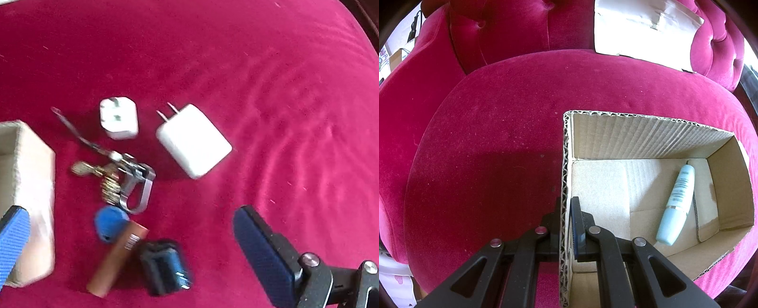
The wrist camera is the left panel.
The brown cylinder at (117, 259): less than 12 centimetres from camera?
no
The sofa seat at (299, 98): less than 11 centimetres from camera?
no
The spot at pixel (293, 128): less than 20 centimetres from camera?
no
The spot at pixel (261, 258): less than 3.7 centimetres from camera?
no
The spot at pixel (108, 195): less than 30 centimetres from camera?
yes
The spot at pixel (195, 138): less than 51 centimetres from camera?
yes
